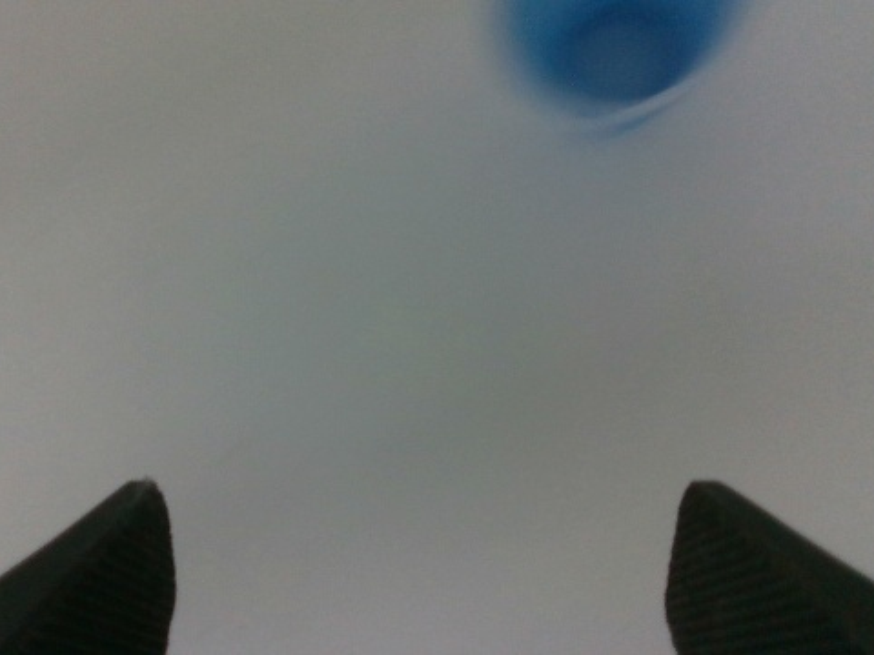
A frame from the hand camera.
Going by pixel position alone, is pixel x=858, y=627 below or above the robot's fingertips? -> Below.
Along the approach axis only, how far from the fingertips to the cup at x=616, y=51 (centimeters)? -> 22.7 centimeters.
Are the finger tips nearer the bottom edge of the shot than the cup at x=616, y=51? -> Yes.
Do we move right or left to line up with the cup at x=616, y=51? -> Right.
